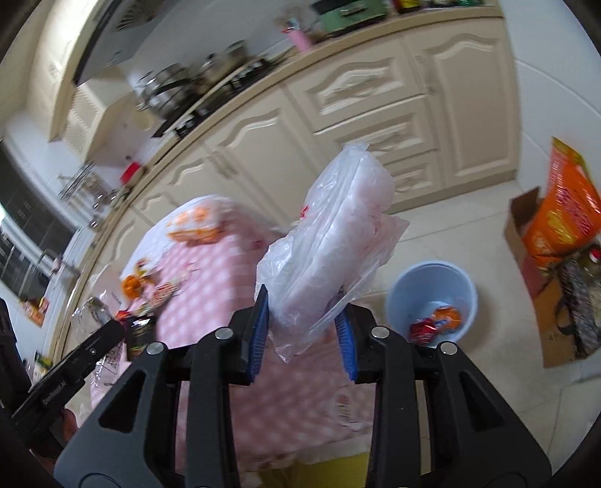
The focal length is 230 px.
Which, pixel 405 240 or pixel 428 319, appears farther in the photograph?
pixel 405 240

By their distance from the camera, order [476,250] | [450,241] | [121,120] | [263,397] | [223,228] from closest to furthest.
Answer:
[263,397] < [223,228] < [476,250] < [450,241] < [121,120]

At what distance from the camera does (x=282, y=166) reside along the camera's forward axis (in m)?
0.888

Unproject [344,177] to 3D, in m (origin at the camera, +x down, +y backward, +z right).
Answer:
(-0.022, -0.093, 0.017)

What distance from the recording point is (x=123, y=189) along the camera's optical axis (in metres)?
1.442

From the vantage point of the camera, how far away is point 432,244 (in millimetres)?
849

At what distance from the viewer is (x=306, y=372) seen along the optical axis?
0.765 ft

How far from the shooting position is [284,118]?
0.723m

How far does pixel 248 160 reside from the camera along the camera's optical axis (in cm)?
87.8

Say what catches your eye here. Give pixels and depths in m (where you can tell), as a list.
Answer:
- white plastic bag (331, 240): 0.086 m
- cardboard box (526, 244)
- orange bag (563, 210)
- light blue bin (432, 297): 0.673 m

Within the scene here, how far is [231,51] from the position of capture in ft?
2.375

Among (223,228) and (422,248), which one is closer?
(223,228)

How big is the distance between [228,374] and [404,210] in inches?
42.52

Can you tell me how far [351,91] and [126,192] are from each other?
5.881ft

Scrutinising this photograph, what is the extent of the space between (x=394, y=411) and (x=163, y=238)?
0.491 m

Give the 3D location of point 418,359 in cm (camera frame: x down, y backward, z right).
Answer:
(4.4, -6.4, 4.0)

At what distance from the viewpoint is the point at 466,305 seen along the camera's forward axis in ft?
1.664

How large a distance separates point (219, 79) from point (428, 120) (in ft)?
2.725
